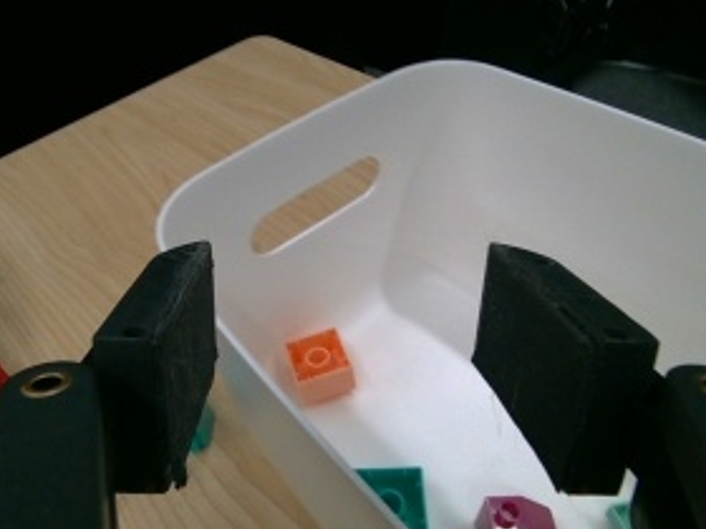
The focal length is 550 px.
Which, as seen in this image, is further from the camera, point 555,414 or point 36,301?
point 36,301

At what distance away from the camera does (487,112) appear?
0.277 metres

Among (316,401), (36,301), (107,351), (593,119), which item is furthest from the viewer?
(36,301)

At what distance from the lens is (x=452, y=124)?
0.291 m

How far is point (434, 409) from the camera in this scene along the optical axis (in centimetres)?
30.3

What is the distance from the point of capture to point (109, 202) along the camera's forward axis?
0.449 meters

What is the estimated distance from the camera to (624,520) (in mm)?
253

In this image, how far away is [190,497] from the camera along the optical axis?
0.907 ft

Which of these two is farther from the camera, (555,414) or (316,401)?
(316,401)

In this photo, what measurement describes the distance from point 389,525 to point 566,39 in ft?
5.545

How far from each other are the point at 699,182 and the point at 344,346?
19.5 centimetres

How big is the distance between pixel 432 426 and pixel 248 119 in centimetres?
35.3

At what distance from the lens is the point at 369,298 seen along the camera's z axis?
346 mm

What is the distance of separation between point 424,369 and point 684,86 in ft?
5.901

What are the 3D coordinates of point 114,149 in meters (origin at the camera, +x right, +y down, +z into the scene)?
(-0.228, -0.110, 0.505)

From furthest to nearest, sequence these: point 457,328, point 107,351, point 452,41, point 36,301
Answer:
1. point 452,41
2. point 36,301
3. point 457,328
4. point 107,351

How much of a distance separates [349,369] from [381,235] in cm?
8.2

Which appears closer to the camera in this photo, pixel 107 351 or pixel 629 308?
pixel 107 351

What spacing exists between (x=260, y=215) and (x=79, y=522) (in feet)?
0.692

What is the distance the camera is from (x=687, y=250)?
0.787 feet

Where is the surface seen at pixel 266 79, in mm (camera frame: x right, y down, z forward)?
(-93, -197, 578)

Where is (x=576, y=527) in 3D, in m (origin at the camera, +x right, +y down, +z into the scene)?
(0.102, 0.121, 0.259)

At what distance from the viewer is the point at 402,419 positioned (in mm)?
299
